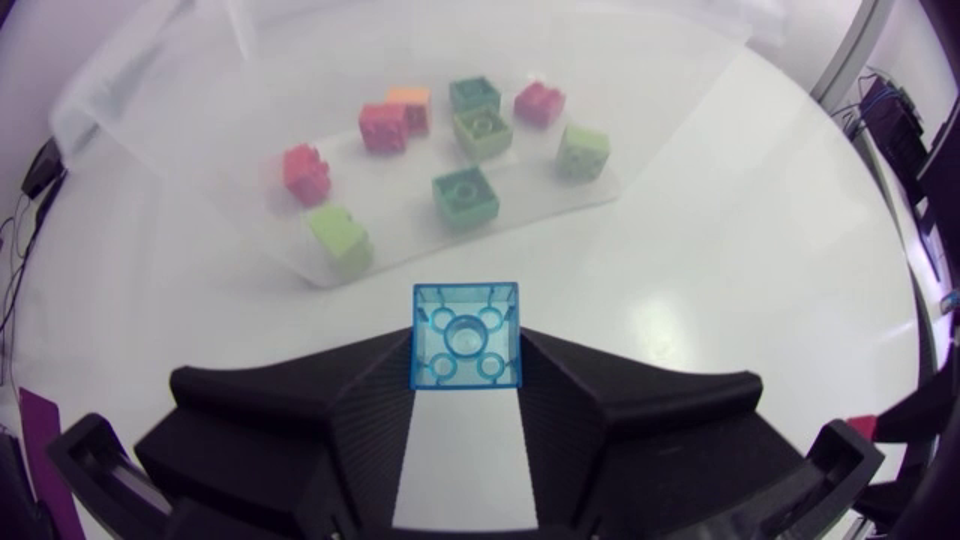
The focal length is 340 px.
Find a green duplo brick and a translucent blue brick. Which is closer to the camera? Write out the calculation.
Green duplo brick: at (465, 197), depth ≈ 15.3 cm
Translucent blue brick: at (465, 359), depth ≈ 9.8 cm
Compare the depths: 9.8 < 15.3
Closer: translucent blue brick
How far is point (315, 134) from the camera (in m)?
0.083
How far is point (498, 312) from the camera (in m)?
0.104
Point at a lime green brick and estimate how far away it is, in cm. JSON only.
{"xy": [482, 129], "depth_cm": 11.0}
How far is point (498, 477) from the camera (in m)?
0.147
